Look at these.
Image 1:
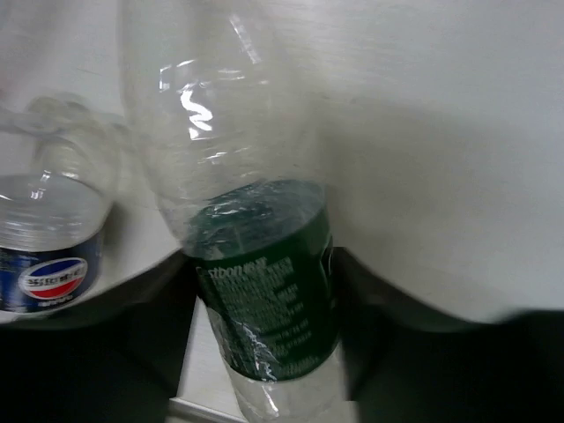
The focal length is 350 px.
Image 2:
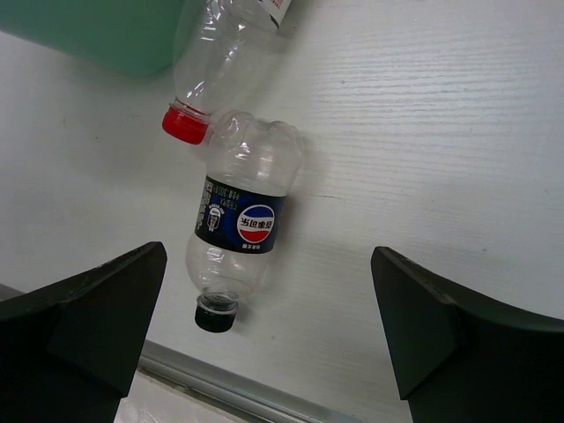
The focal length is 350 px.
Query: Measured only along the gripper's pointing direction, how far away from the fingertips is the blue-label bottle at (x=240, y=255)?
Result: Around 4.1 centimeters.
